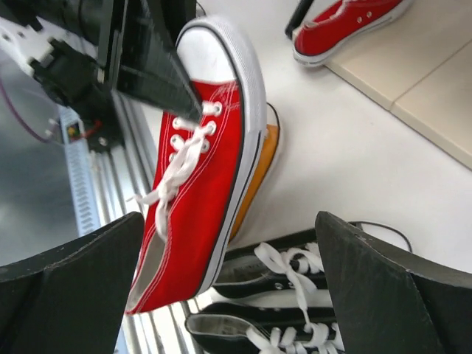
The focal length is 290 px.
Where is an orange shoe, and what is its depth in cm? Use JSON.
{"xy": [271, 147], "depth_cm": 43.3}
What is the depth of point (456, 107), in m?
0.408
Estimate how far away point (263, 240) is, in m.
0.413
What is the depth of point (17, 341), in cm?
6.4
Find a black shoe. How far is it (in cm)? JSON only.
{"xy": [225, 328], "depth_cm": 32.2}
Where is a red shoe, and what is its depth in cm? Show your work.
Location: (207, 164)
Edge pixels: (172, 302), (235, 27)
Span in pixels = √((235 - 172)² + (302 - 27)²) = 282 px
True span ≈ 22.8 cm
Depth = focal length × true span / span in pixels = 290 × 22.8 / 282 = 23.4 cm
